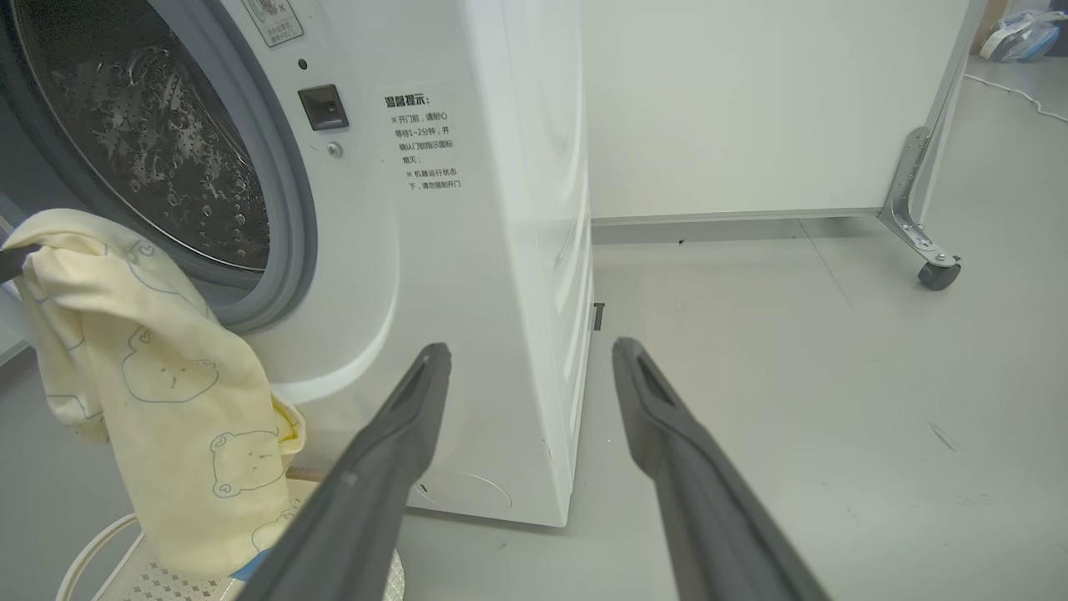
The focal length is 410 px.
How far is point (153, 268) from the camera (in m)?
0.278
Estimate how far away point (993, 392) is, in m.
0.535
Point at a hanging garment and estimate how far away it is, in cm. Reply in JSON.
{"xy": [159, 376], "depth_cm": 29.2}
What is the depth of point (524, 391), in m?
0.309
